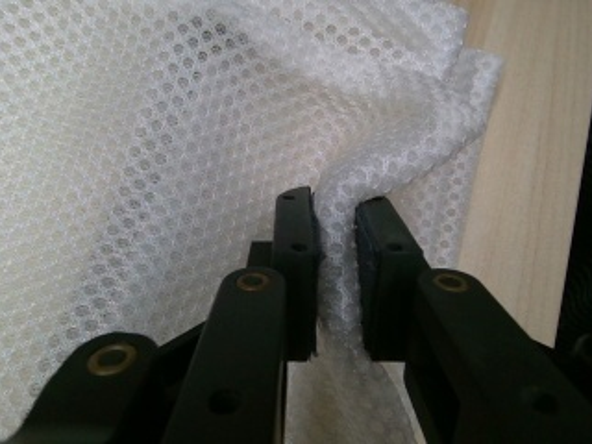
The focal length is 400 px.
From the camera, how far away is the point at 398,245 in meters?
0.078

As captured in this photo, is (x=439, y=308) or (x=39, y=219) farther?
(x=39, y=219)

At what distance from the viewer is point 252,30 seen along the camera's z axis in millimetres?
109

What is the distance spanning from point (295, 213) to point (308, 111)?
33 millimetres

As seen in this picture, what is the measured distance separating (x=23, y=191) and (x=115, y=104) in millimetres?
38

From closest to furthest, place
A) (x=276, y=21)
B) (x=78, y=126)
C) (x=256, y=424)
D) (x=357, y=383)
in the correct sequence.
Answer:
(x=256, y=424), (x=357, y=383), (x=276, y=21), (x=78, y=126)

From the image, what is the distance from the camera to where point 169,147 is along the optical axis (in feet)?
0.410

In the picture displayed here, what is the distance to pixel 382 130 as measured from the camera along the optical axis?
0.319 feet

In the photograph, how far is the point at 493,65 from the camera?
5.17 inches

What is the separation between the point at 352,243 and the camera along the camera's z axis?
0.306 feet

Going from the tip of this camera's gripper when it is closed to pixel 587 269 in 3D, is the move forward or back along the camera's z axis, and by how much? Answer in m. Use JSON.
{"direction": "forward", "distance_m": 0.030}

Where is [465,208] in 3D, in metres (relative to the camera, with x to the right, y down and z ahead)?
(0.052, -0.004, 0.123)

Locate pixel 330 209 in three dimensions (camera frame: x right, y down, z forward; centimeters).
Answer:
(0.8, -0.3, 9.4)

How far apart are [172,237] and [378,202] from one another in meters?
0.063

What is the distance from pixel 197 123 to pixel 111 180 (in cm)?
3.2

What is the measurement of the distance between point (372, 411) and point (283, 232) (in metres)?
0.043

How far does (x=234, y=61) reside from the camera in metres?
0.115

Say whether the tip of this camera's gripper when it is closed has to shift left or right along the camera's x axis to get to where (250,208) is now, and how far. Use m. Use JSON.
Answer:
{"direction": "left", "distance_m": 0.024}

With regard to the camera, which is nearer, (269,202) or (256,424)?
(256,424)

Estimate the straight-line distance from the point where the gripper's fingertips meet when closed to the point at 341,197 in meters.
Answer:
0.020

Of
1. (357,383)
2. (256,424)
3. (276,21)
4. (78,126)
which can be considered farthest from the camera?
(78,126)

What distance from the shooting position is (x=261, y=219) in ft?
0.373

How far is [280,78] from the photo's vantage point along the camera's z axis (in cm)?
11.0

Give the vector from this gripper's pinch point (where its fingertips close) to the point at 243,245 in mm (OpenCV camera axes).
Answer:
(-26, 4, 1)

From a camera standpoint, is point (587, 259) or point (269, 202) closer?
point (269, 202)

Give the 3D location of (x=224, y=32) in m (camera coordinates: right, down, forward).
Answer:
(-0.021, -0.055, 0.116)
